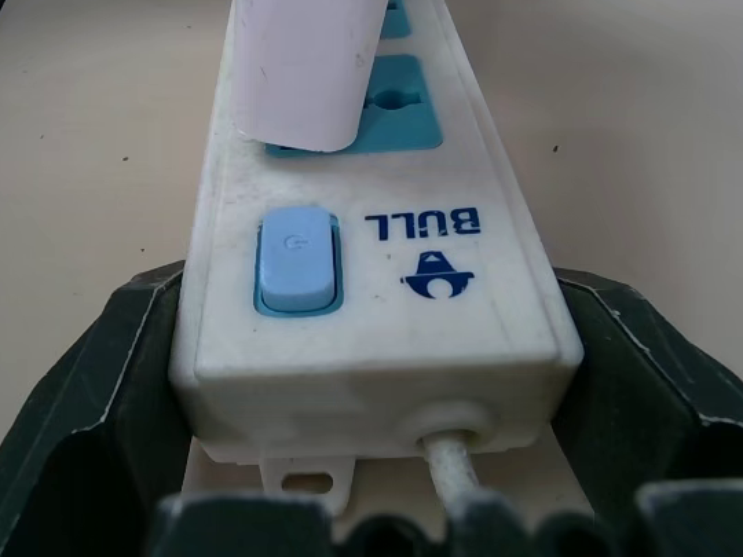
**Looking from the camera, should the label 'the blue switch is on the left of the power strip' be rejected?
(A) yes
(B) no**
B

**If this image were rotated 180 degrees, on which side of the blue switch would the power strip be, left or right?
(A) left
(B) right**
A

